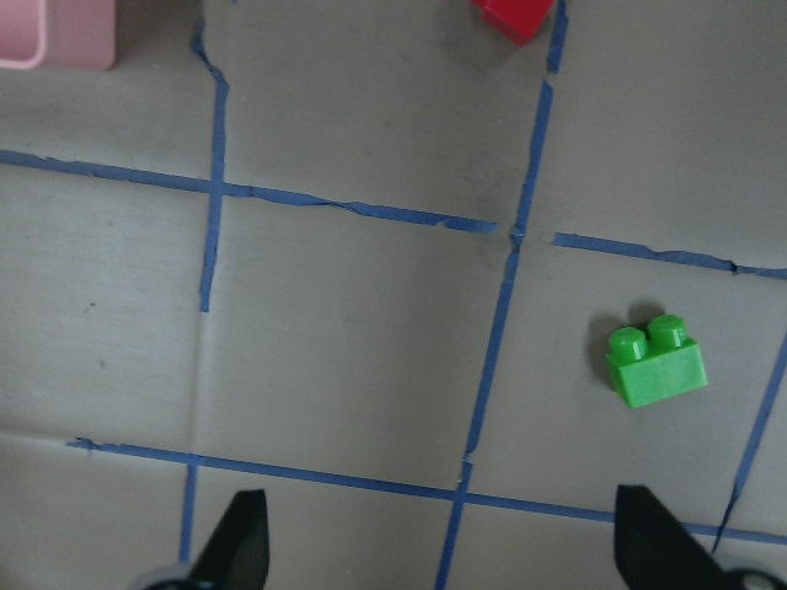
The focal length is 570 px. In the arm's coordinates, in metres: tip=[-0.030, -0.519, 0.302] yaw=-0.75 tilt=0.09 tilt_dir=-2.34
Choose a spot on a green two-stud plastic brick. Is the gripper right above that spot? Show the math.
Green two-stud plastic brick: at (657, 368)
Going straight down, the gripper lands at: (414, 297)
Gap right in the image ≈ 0.185 m
Gap up in the image ≈ -0.053 m
Image right, in the arm's axes = (cos(yaw), sin(yaw)) = (cos(-0.75), sin(-0.75)) = (0.732, -0.682)
Image up, in the arm's axes = (-sin(yaw), cos(yaw)) = (0.682, 0.732)
Move = gap right × image right + gap up × image up = 0.185 × (0.732, -0.682) + (-0.053) × (0.682, 0.732) = (0.099, -0.165) m
New position = tip + move = (-0.030, -0.519) + (0.099, -0.165) = (0.069, -0.684) m
Length of the move = √(0.099² + (-0.165)²) = 0.192 m
Lined up (within 0.02 m)? 0.192 ≥ 0.02, so no
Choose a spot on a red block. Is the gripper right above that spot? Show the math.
Red block: at (518, 19)
Going straight down, the gripper lands at: (414, 297)
Gap right in the image ≈ 0.071 m
Gap up in the image ≈ 0.194 m
Image right, in the arm's axes = (cos(yaw), sin(yaw)) = (cos(-0.75), sin(-0.75)) = (0.732, -0.682)
Image up, in the arm's axes = (-sin(yaw), cos(yaw)) = (0.682, 0.732)
Move = gap right × image right + gap up × image up = 0.071 × (0.732, -0.682) + 0.194 × (0.682, 0.732) = (0.184, 0.094) m
New position = tip + move = (-0.030, -0.519) + (0.184, 0.094) = (0.154, -0.425) m
Length of the move = √(0.184² + 0.094²) = 0.207 m
Lined up (within 0.02 m)? 0.207 ≥ 0.02, so no
